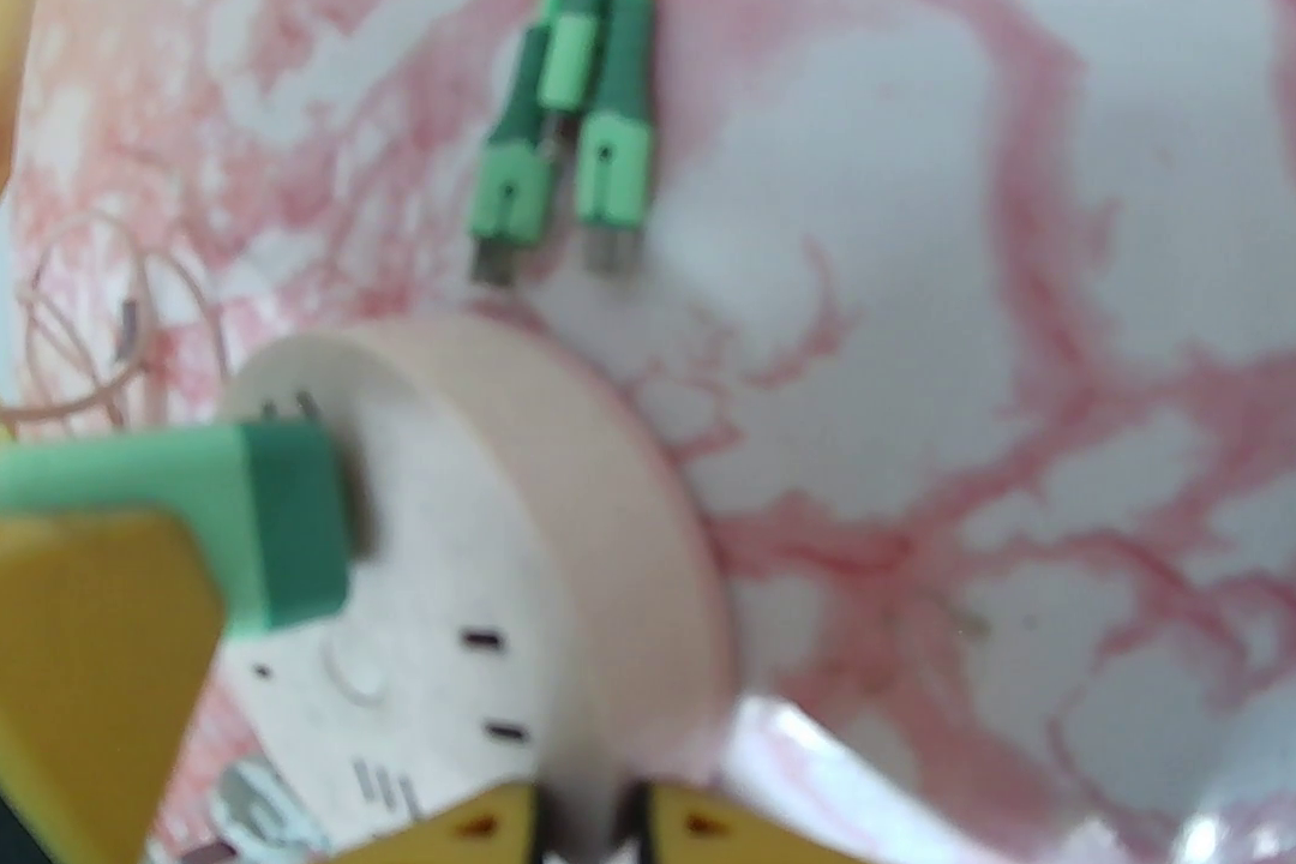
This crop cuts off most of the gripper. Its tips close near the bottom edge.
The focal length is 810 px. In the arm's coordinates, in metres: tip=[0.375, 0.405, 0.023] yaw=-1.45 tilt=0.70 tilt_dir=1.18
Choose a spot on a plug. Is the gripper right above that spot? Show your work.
Plug: pixel (274, 533)
Where the gripper would land: (615, 829)
Error right in the image ≈ -0.035 m
Error up in the image ≈ 0.037 m
Image right, in the arm's axes = (cos(yaw), sin(yaw)) = (cos(-1.45), sin(-1.45)) = (0.121, -0.993)
Image up, in the arm's axes = (-sin(yaw), cos(yaw)) = (0.993, 0.121)
Move = error right * image right + error up * image up = -0.035 * (0.121, -0.993) + 0.037 * (0.993, 0.121) = (0.033, 0.039) m
New position = tip + move = (0.375, 0.405) + (0.033, 0.039) = (0.408, 0.444) m
Length of the move = sqrt(0.033^2 + 0.039^2) = 0.051 m
Lined up (within 0.02 m)? 0.051 >= 0.02, so no
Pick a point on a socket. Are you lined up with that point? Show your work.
Socket: pixel (547, 523)
Where the gripper would land: (615, 829)
Error right in the image ≈ -0.008 m
Error up in the image ≈ 0.039 m
Image right, in the arm's axes = (cos(yaw), sin(yaw)) = (cos(-1.45), sin(-1.45)) = (0.121, -0.993)
Image up, in the arm's axes = (-sin(yaw), cos(yaw)) = (0.993, 0.121)
Move = error right * image right + error up * image up = -0.008 * (0.121, -0.993) + 0.039 * (0.993, 0.121) = (0.038, 0.013) m
New position = tip + move = (0.375, 0.405) + (0.038, 0.013) = (0.413, 0.418) m
Length of the move = sqrt(0.038^2 + 0.013^2) = 0.040 m
Lined up (within 0.02 m)? 0.040 >= 0.02, so no
